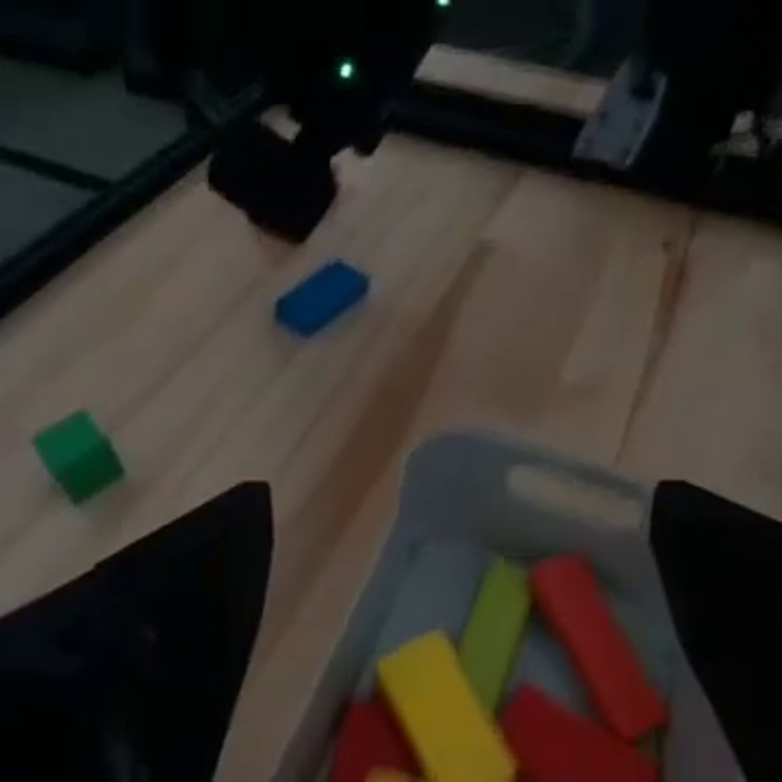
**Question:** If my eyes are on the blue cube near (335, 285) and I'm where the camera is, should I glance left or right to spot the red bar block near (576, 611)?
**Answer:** right

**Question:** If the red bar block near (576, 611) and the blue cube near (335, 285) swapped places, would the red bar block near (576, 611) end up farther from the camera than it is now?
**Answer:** yes

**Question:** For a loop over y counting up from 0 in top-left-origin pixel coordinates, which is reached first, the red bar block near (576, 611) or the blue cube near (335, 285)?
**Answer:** the blue cube

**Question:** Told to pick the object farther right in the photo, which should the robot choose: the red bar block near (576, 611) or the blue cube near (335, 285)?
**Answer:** the red bar block

